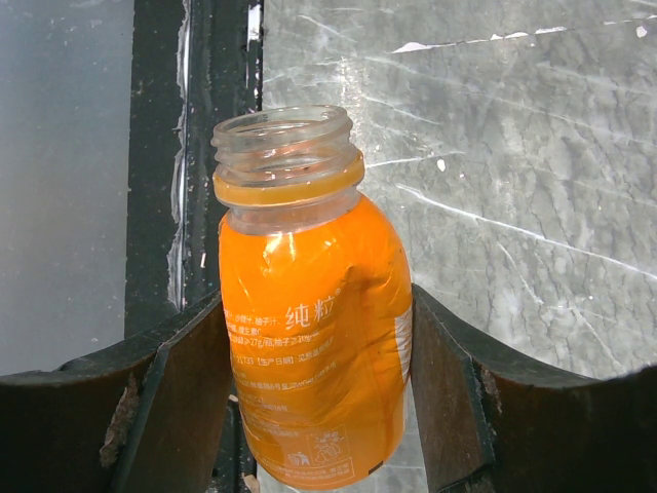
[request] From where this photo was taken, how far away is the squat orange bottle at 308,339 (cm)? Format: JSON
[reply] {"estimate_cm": 9.8}
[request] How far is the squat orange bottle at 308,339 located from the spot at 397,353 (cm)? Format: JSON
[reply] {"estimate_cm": 3.4}
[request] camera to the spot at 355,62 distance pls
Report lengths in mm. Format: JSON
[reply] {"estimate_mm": 293}
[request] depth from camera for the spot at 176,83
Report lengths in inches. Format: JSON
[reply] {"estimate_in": 12.9}
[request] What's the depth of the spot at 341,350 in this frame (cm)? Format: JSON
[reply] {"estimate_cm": 10.6}
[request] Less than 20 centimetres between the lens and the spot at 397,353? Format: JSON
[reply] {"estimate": true}
